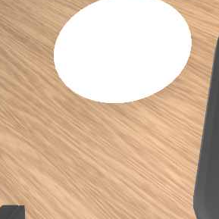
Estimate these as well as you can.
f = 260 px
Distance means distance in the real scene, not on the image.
### I'd like to know the distance between pixel x=188, y=199 and pixel x=62, y=161.
I get 13.6cm.

### Can you tell how far the plate at x=122, y=48 is from the camera?
I'd say 34.0cm.

### What depth does the camera see pixel x=197, y=65 at?
That's 31.4cm.

### From where this photo was taken, how far away is pixel x=17, y=181?
It's about 28.5cm away.

### Could you estimate how far pixel x=164, y=128 is from the camera?
Maybe 28.4cm.

